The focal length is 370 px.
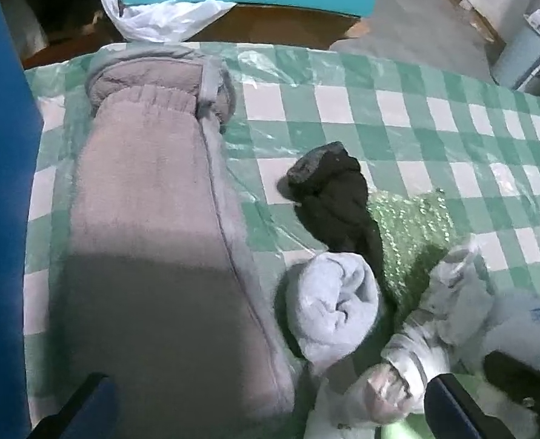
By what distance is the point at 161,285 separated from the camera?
0.156m

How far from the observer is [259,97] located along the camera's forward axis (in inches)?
10.79

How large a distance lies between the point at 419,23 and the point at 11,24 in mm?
1295

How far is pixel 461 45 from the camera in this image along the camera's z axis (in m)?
1.203

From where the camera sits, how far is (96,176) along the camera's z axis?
15.4 cm

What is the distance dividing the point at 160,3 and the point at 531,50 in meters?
1.184

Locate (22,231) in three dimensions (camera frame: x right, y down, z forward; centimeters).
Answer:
(-14.5, 0.2, 18.4)

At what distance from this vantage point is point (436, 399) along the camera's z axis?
93 mm

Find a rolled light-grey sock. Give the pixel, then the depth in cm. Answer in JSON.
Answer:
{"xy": [336, 302], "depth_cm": 17.3}

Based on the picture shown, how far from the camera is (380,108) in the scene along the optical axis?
305mm

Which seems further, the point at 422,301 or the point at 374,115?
the point at 374,115

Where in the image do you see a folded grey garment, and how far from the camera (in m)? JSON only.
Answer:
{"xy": [157, 254], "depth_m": 0.160}

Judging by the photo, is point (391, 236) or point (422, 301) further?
point (391, 236)

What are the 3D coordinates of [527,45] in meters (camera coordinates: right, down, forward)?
(0.860, -0.627, 0.937)

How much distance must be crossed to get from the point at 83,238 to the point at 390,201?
7.88 inches

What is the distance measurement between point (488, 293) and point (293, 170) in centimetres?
14.6

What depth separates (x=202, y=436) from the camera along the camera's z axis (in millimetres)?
145

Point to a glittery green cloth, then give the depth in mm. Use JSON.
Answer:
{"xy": [411, 224], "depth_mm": 251}

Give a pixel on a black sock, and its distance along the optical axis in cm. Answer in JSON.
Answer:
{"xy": [333, 199], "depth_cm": 21.8}

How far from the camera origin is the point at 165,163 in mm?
172

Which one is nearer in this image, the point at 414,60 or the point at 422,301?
the point at 422,301
